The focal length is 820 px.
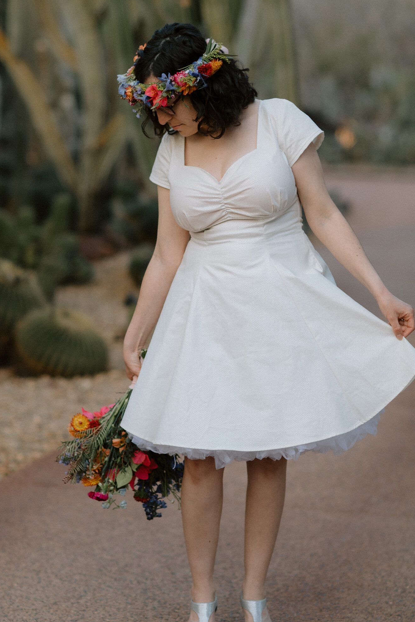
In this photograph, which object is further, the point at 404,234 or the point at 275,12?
the point at 404,234

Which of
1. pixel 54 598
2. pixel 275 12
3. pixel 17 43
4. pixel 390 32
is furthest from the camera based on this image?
pixel 390 32

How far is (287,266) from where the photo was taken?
247 centimetres

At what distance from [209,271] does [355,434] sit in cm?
65

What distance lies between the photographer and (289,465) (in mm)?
4239

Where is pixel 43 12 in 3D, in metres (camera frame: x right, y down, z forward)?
(-1.85, -3.38, 9.14)

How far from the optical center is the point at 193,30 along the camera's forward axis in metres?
2.45

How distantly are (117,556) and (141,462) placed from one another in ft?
2.69

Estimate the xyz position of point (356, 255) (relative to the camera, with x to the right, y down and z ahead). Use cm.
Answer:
(45, -17, 251)

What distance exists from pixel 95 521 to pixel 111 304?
4033mm

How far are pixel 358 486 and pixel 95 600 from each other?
150cm

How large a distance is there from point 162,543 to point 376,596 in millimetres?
882

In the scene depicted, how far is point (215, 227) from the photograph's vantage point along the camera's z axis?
2504 mm

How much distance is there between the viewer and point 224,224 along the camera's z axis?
2.49 metres

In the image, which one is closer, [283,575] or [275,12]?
[283,575]

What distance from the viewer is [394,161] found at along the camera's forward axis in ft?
56.0

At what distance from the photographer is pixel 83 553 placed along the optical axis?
3.26 m

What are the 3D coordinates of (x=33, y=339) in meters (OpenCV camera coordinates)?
(-1.14, 0.19, 5.39)

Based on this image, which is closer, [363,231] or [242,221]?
[242,221]

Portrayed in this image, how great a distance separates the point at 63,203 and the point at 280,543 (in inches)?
203

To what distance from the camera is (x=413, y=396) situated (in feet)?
17.0

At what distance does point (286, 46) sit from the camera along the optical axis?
20.5 feet

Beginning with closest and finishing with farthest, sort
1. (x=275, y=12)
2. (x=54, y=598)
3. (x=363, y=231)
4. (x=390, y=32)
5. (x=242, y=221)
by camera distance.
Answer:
1. (x=242, y=221)
2. (x=54, y=598)
3. (x=275, y=12)
4. (x=363, y=231)
5. (x=390, y=32)
